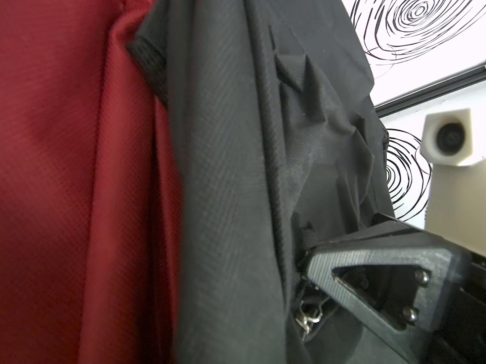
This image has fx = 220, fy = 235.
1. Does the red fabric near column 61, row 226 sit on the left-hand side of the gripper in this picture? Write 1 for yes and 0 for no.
1
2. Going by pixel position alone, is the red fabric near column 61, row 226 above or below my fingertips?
above
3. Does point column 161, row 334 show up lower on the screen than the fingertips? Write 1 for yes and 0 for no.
1
